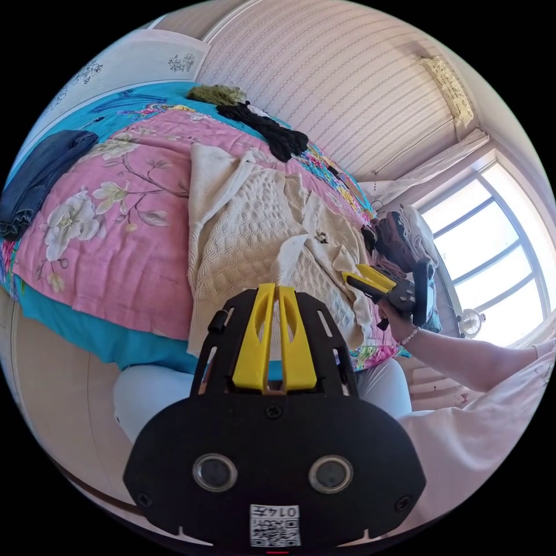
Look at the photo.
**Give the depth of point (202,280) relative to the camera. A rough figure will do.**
193 millimetres

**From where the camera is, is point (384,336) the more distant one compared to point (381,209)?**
No

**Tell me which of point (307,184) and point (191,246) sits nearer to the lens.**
Point (191,246)

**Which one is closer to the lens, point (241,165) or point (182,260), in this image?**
Point (182,260)

